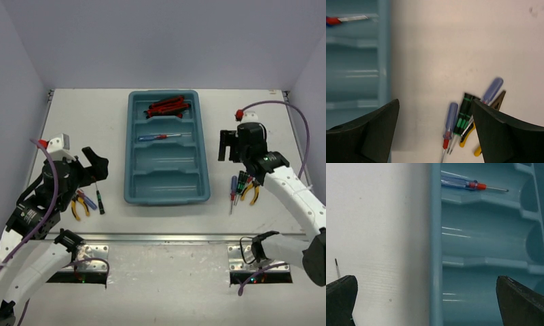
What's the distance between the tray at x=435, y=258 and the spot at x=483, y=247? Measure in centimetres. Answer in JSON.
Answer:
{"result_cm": 17.2}
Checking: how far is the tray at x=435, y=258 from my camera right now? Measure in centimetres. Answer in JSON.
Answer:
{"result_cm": 33.4}
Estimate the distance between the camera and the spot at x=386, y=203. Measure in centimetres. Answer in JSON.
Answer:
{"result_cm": 43.0}
